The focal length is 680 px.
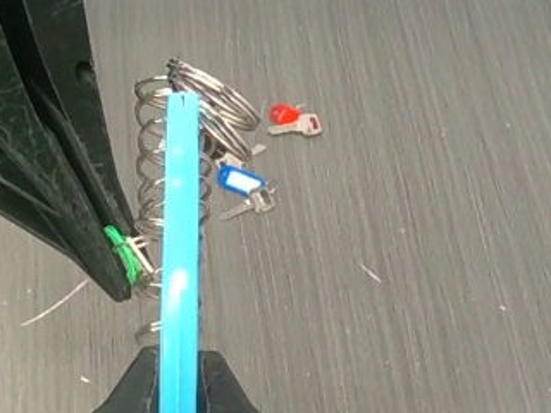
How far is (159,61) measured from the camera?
70.0 cm

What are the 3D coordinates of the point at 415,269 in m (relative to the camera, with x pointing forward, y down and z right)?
(0.636, 0.059, 0.127)

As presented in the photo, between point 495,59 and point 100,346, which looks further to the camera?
point 495,59

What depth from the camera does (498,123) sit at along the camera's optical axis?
73.3 centimetres

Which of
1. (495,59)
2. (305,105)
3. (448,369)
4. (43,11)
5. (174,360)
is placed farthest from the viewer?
(495,59)

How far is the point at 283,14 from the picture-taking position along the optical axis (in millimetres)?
755

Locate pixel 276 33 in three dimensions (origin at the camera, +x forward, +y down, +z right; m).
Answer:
(0.741, -0.180, -0.001)

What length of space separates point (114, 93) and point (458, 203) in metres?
0.351

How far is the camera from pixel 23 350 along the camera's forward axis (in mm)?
535

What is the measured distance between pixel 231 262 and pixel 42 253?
16.9cm

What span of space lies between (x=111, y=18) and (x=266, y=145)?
21.7 cm

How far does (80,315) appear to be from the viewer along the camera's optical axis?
0.558m

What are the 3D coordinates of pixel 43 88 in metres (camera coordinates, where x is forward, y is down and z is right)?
(0.227, -0.040, -0.079)

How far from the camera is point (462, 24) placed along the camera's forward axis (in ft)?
2.588

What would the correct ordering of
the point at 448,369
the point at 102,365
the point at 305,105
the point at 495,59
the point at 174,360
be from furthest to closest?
the point at 495,59, the point at 305,105, the point at 448,369, the point at 102,365, the point at 174,360

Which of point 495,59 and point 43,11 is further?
point 495,59

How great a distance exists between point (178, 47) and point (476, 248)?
1.168 feet

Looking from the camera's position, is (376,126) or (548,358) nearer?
(548,358)

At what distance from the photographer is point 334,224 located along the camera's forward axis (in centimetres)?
64.3

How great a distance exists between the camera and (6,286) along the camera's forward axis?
558 millimetres

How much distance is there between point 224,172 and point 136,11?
0.712 ft

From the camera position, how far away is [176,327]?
99 mm

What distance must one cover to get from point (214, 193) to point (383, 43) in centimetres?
26.1
